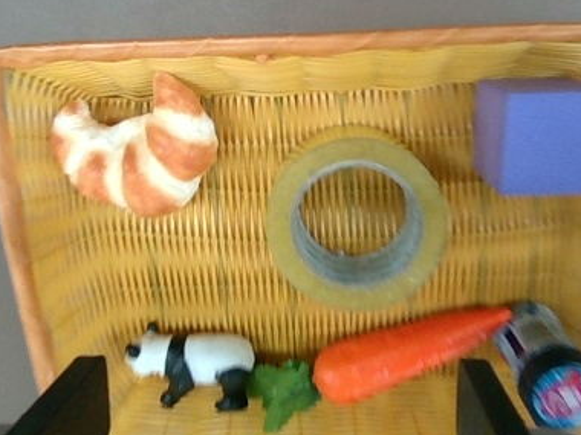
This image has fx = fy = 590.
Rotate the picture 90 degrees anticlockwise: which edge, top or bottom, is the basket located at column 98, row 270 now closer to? bottom
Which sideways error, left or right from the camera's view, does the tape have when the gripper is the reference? right
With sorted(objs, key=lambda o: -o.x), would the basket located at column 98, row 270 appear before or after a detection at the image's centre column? after
